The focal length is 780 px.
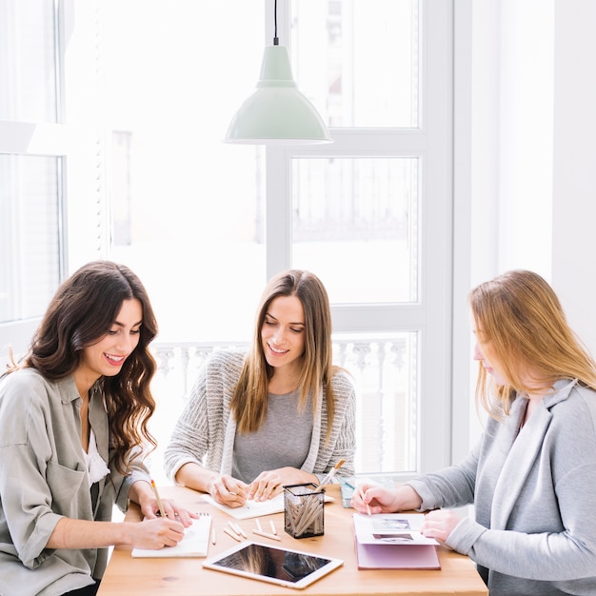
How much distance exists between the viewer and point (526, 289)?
5.57 feet

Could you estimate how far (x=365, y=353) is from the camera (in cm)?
315

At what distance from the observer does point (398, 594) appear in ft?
4.73

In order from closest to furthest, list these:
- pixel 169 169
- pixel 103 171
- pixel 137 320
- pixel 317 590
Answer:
pixel 317 590 < pixel 137 320 < pixel 103 171 < pixel 169 169

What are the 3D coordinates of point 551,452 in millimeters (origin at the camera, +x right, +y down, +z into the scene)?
(526, 321, 1616)

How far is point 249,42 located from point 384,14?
75cm

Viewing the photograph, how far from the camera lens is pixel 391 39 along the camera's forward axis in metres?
3.04

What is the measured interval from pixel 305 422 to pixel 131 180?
2786mm

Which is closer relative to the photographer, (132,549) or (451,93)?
(132,549)

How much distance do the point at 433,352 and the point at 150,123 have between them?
2.19m

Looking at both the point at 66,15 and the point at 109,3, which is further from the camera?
the point at 109,3

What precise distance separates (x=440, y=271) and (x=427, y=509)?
1334 mm

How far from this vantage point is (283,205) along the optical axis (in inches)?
118

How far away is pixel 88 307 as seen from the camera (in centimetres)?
179

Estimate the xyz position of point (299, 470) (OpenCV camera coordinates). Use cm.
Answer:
(0, 47, 211)

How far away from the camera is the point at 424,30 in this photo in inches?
117

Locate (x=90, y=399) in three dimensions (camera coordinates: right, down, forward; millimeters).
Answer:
(-524, 257, 1975)

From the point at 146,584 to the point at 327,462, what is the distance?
91cm

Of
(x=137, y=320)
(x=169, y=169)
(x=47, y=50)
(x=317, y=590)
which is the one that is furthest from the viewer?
(x=169, y=169)

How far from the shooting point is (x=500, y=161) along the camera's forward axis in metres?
2.86

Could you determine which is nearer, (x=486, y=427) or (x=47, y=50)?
(x=486, y=427)

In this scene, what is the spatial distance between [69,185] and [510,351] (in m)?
1.64

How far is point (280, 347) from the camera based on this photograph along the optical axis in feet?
7.35
